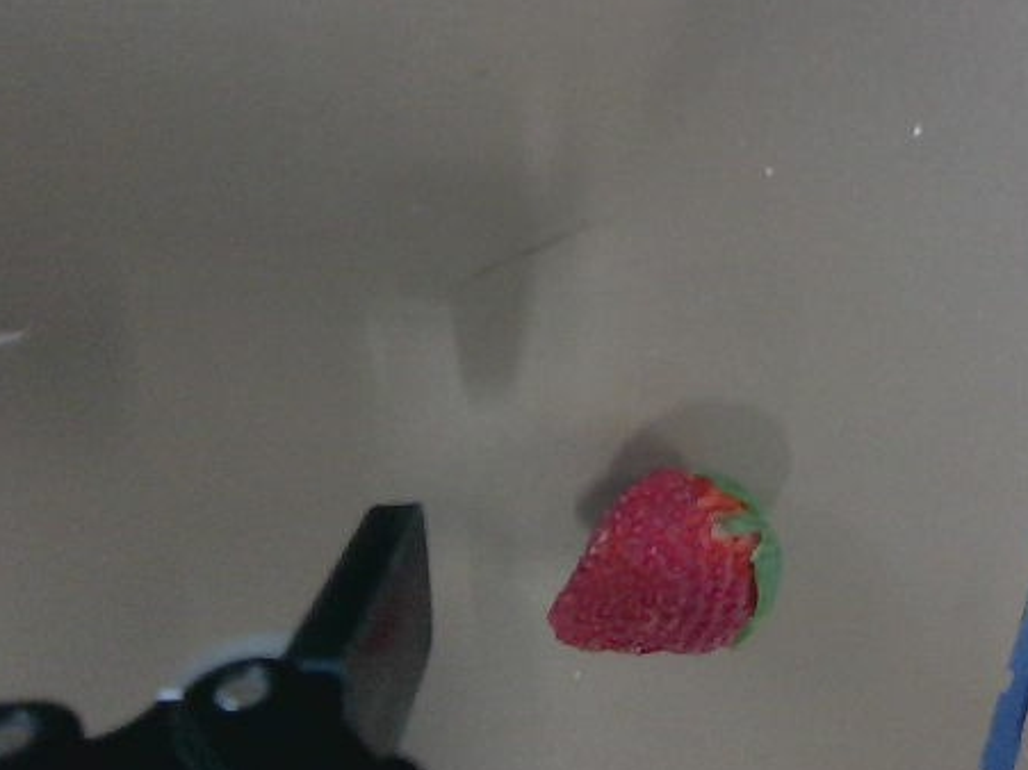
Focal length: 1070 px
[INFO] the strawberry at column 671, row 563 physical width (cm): 2.9
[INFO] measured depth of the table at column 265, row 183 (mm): 151
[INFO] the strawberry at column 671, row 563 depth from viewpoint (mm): 169
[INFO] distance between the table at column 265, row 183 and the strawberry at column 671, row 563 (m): 0.084
